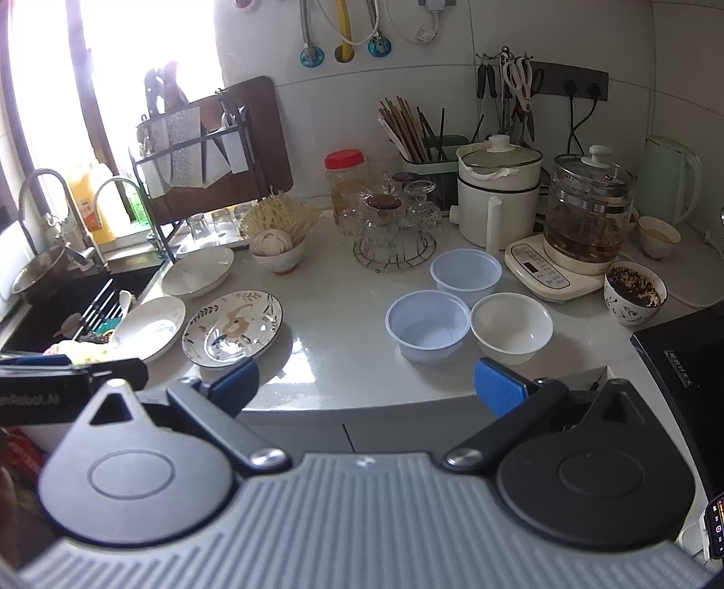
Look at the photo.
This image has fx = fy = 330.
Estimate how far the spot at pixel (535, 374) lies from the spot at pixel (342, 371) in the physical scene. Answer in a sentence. Measured point to point, the spot at pixel (342, 371) and the spot at pixel (535, 374) are 273 mm apart.
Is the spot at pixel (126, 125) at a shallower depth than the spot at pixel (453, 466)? No.
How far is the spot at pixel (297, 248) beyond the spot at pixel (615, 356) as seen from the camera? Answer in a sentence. The distance from the camera to the spot at pixel (297, 248) minus the distance to the spot at pixel (615, 356) comes out to 242 mm.
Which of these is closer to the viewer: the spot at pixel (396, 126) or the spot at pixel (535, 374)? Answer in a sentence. Of the spot at pixel (396, 126) and the spot at pixel (535, 374), nearest the camera position is the spot at pixel (535, 374).
